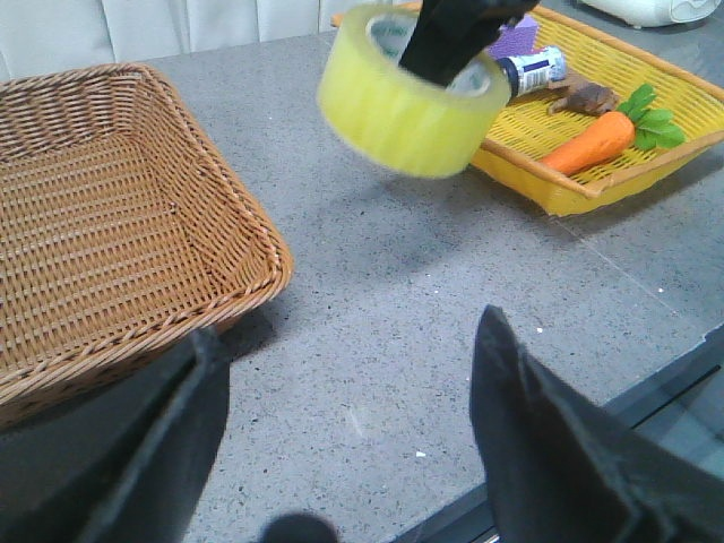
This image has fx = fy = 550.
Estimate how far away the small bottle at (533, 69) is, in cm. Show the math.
Real span ≈ 3.9 cm
Edges: (529, 55), (540, 88)
Apparent span = √((540 − 529)² + (88 − 55)²) = 35 px
Depth = focal length × real span / apparent span = 550 × 3.9 / 35 = 61.3 cm
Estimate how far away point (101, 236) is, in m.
0.432
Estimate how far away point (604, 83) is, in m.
0.660
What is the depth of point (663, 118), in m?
0.558
